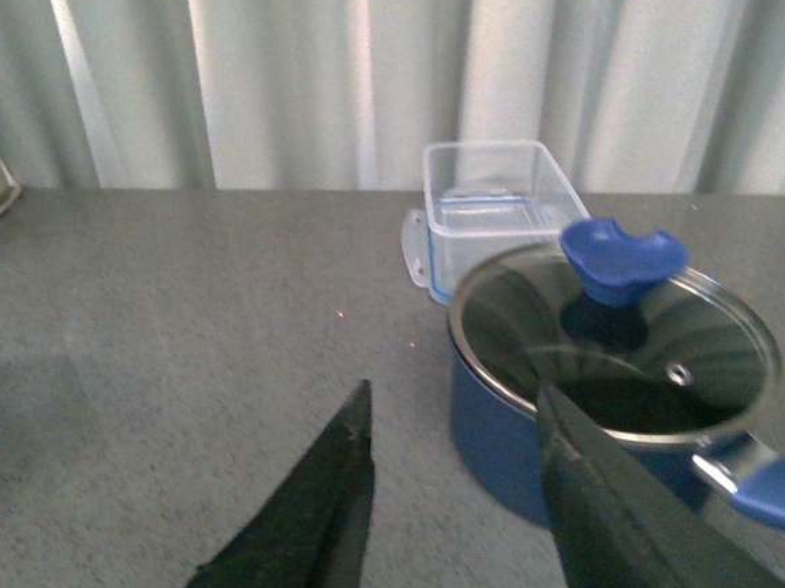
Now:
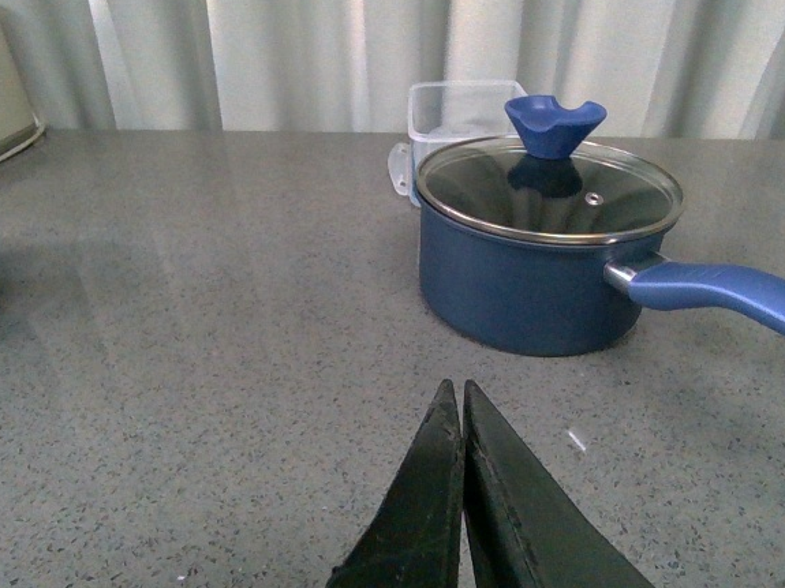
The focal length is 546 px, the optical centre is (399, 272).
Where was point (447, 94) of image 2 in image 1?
[465, 154]
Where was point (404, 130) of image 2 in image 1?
[417, 193]
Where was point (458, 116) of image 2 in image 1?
[476, 174]
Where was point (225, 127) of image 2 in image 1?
[219, 185]
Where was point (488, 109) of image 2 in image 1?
[508, 167]
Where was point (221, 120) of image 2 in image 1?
[215, 178]
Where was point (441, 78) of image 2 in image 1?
[457, 134]
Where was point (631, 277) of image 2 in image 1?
[733, 485]
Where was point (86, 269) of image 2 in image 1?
[59, 401]
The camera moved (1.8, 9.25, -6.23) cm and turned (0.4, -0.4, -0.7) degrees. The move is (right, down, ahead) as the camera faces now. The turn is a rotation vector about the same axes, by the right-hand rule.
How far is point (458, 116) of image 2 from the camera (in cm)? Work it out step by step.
Match in image 1: (476, 174)
Lens distortion: small
Without the rotation = (476, 174) rotated by (-0.4, 0.4, 0.7) degrees = (481, 179)
Disparity in y = 179 - 116 = 63 px
Pixels from centre = 179 - 272 = -93 px
Depth = (focal length * move down - pixels from centre * move ahead) / disparity = (546 * 9.25 - (-93) * (-6.23)) / 63 = (5050.5 - 579.39) / 63 = 4471.11 / 63 = 71.0 cm
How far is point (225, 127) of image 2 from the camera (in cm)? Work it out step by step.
Match in image 1: (219, 185)
Lens distortion: small
Without the rotation = (219, 185) rotated by (-0.4, 0.4, 0.7) degrees = (224, 187)
Disparity in y = 187 - 127 = 60 px
Pixels from centre = 187 - 272 = -85 px
Depth = (focal length * move down - pixels from centre * move ahead) / disparity = (546 * 9.25 - (-85) * (-6.23)) / 60 = (5050.5 - 529.55) / 60 = 4520.95 / 60 = 75.3 cm
